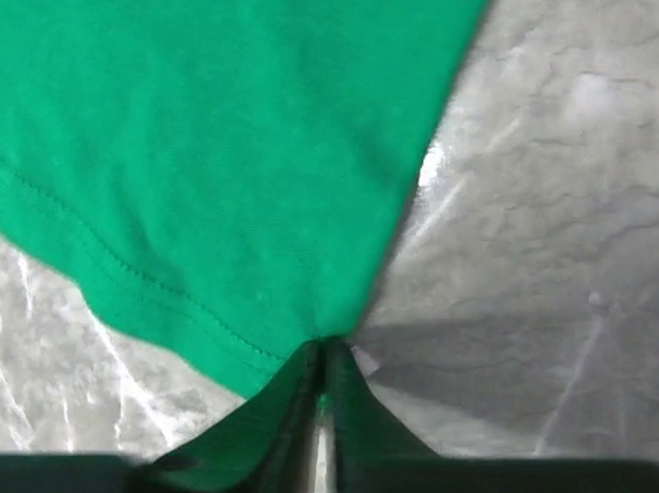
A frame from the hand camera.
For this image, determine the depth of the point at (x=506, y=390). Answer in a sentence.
Looking through the camera, the point at (x=506, y=390) is about 5.2 in away.
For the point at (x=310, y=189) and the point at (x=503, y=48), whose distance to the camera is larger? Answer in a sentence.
Of the point at (x=310, y=189) and the point at (x=503, y=48), the more distant from the viewpoint is the point at (x=310, y=189).
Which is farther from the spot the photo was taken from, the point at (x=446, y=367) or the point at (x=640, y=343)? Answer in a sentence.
As for the point at (x=446, y=367) and the point at (x=640, y=343), the farther away is the point at (x=446, y=367).
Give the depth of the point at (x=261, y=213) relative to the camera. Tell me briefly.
The point at (x=261, y=213) is at a depth of 5.5 in.
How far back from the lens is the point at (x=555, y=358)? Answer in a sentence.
Along the camera's viewing axis, the point at (x=555, y=358) is 4.9 in out.
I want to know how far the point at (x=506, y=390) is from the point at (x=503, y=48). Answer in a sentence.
The 3D distance between the point at (x=506, y=390) and the point at (x=503, y=48) comes to 2.9 in.
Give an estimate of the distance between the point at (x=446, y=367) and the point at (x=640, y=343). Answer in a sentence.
The segment joining the point at (x=446, y=367) and the point at (x=640, y=343) has a length of 1.7 in.
